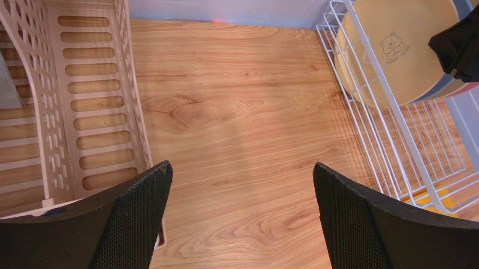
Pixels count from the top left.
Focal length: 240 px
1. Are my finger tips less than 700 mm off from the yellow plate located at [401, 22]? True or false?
true
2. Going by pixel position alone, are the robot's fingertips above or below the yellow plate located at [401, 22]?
below
